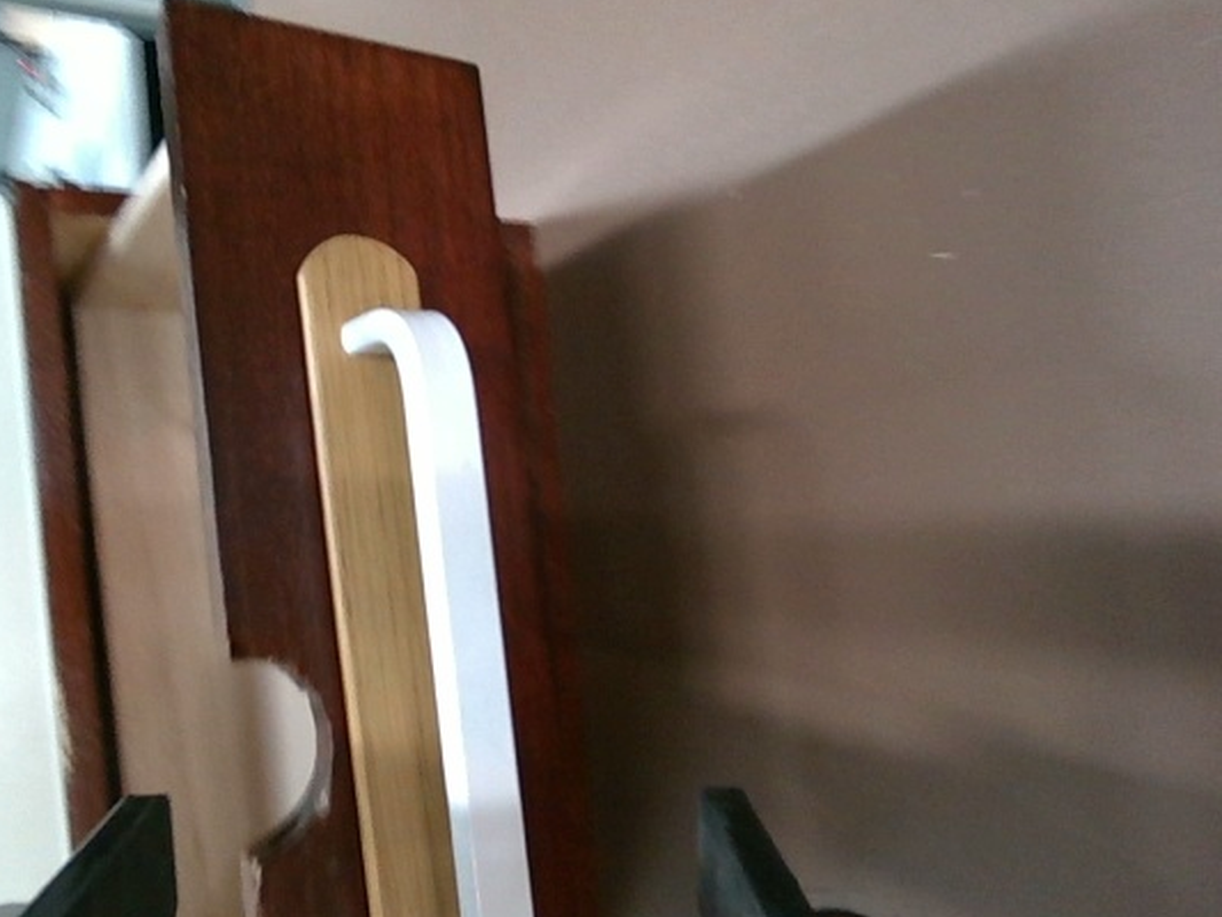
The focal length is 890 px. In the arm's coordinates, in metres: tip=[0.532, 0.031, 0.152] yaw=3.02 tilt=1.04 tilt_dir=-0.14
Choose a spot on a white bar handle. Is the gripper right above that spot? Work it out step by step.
White bar handle: at (455, 670)
Going straight down, the gripper lands at: (489, 743)
Gap right in the image ≈ -0.008 m
Gap up in the image ≈ 0.013 m
Image right, in the arm's axes = (cos(yaw), sin(yaw)) = (cos(3.02), sin(3.02)) = (-0.993, 0.121)
Image up, in the arm's axes = (-sin(yaw), cos(yaw)) = (-0.121, -0.993)
Move = gap right × image right + gap up × image up = -0.008 × (-0.993, 0.121) + 0.013 × (-0.121, -0.993) = (0.006, -0.014) m
New position = tip + move = (0.532, 0.031) + (0.006, -0.014) = (0.538, 0.017) m
Length of the move = √(0.006² + (-0.014)²) = 0.015 m
Lined up (within 0.02 m)? 0.015 < 0.02, so yes
